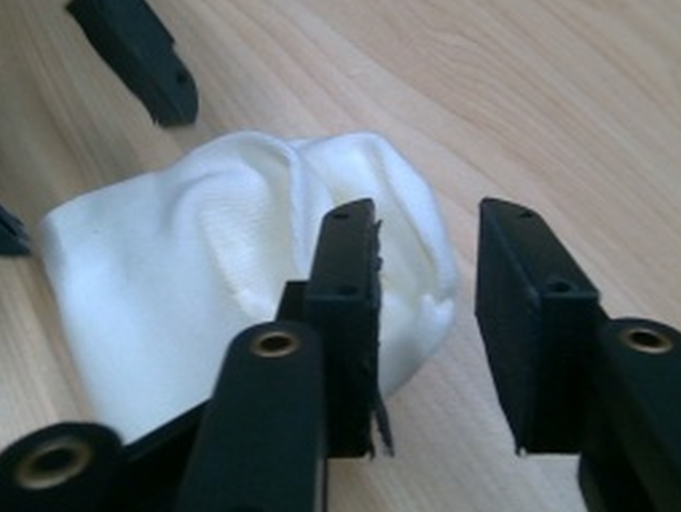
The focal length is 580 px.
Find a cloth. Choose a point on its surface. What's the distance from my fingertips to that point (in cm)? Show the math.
Where the fingertips would meet: pixel (425, 251), depth ≈ 11.2 cm
Cloth: pixel (178, 250), depth ≈ 11.8 cm
Ahead = object depth - fingertip depth = 11.8 - 11.2 = 0.6 cm
Right of the fingertips ≈ -5.0 cm
Down from the fingertips ≈ 0.0 cm
Straight-line distance = √(ahead² + right² + down²) = √(0.6² + (-5.0)² + 0.0²) = 5.0 cm
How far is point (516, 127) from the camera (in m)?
0.212
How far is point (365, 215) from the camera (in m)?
0.094
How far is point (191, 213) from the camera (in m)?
0.123
